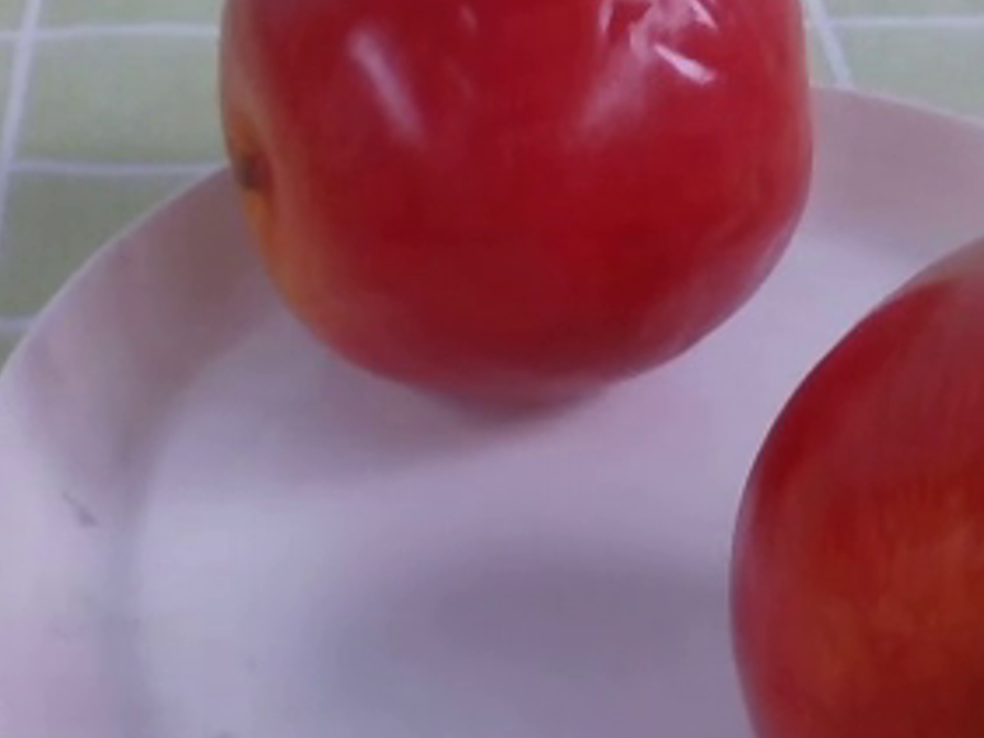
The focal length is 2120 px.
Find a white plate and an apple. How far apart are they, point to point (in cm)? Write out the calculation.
White plate: pixel (351, 680), depth ≈ 27.0 cm
Apple: pixel (516, 57), depth ≈ 24.5 cm
Offset across the image ≈ 7.8 cm
Depth offset = 27.0 - 24.5 = 2.5 cm
Straight-line distance = sqrt(offset across the image^2 + depth offset^2) = sqrt(7.8^2 + 2.5^2) = 8.2 cm
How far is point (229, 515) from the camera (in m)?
0.291
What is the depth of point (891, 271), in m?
0.327
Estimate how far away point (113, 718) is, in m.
0.263
